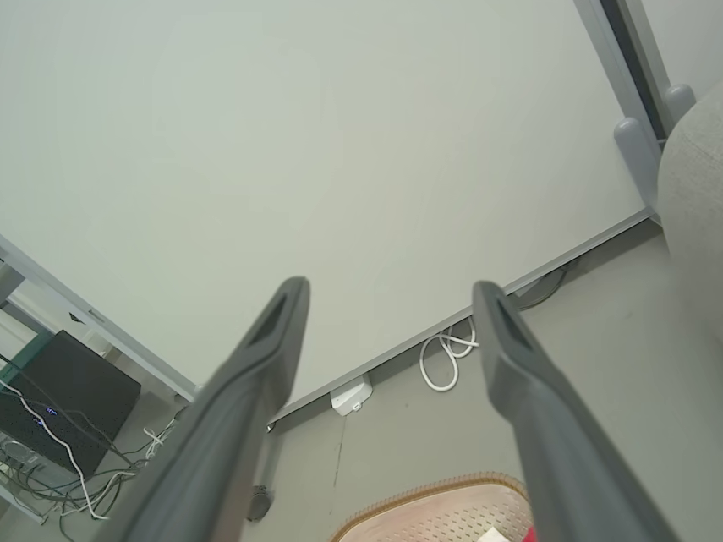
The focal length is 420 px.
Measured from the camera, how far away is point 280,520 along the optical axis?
32.51 inches

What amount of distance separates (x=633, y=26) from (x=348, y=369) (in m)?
0.762

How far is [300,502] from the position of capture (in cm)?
82.5

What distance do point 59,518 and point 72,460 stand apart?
227mm

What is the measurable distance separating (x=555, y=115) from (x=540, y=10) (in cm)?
14.1

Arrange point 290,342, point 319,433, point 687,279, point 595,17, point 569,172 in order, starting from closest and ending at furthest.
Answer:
point 290,342
point 687,279
point 595,17
point 569,172
point 319,433

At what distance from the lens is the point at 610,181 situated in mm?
631

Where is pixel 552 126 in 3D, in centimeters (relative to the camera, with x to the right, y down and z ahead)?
(28.4, -21.6, 59.3)

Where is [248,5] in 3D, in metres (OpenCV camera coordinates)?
(-0.147, -0.345, 0.543)

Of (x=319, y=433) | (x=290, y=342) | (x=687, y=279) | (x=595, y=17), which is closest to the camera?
(x=290, y=342)

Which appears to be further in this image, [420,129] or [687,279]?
[420,129]

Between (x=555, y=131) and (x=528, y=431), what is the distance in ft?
2.082

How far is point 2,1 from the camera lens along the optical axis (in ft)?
1.830

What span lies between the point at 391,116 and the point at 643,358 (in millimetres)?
508

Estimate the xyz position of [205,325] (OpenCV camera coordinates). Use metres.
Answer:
(-0.304, 0.106, 0.837)

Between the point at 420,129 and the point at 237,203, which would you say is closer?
the point at 420,129

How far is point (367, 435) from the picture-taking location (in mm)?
836

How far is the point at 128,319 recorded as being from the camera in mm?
841

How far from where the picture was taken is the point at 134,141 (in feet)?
2.135

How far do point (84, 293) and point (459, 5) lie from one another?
31.91 inches

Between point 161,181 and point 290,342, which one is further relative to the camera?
point 161,181

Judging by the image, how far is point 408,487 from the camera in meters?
0.681

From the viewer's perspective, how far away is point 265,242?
0.729 meters
